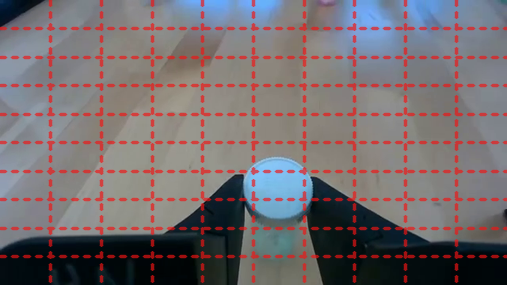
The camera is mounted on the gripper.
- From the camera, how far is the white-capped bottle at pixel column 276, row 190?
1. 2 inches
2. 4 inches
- 2.
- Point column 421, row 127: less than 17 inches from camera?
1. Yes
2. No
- 1.
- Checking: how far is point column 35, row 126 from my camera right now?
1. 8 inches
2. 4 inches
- 1.
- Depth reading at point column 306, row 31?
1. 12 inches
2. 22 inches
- 1.
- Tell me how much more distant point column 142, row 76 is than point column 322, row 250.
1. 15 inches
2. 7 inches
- 2.
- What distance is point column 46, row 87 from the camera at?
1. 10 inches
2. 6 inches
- 1.
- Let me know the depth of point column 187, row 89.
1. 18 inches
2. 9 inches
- 2.
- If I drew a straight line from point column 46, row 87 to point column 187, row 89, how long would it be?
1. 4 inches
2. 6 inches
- 2.
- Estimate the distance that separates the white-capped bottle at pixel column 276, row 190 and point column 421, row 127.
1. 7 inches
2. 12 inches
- 1.
